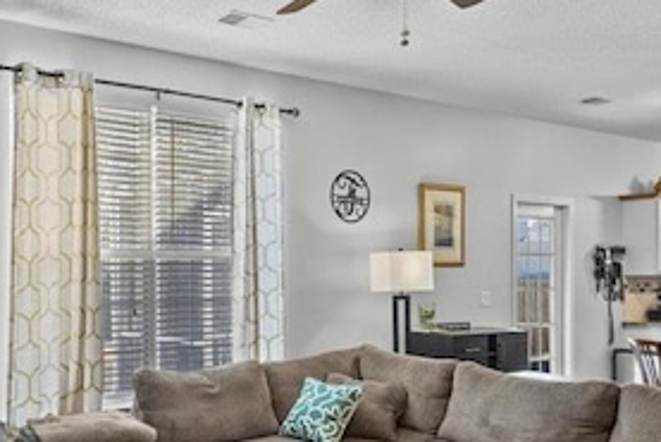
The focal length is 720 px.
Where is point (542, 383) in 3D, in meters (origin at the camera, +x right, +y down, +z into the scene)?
(1.05, 0.84, 3.92)

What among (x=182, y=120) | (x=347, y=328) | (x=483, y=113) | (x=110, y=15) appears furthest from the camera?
(x=483, y=113)

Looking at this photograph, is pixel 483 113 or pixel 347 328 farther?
pixel 483 113

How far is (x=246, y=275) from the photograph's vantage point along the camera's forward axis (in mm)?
4734

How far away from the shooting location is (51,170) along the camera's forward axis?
3.84 m

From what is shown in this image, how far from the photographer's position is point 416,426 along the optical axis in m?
4.33

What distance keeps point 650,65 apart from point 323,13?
98.9 inches

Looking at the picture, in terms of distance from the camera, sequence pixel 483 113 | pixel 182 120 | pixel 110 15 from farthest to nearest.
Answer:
pixel 483 113 > pixel 182 120 > pixel 110 15

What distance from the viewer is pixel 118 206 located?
13.9 feet

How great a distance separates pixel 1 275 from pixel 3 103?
3.12ft

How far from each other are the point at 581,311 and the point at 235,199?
4.04m

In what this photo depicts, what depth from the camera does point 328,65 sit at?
5.03 metres

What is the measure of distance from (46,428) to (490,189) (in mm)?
4521

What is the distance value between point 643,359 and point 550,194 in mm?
1895

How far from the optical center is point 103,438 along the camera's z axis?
337cm

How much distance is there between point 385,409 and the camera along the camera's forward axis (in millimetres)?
4193

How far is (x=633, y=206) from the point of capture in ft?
26.0

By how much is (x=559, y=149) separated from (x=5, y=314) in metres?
5.41

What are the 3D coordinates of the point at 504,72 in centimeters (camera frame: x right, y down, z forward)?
(115, -101, 542)

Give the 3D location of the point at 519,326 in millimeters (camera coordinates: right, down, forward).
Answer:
(1643, 970, 6908)

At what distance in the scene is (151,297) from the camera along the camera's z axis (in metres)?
4.37

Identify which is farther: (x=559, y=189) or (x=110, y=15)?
(x=559, y=189)

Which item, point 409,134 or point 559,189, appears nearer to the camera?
point 409,134
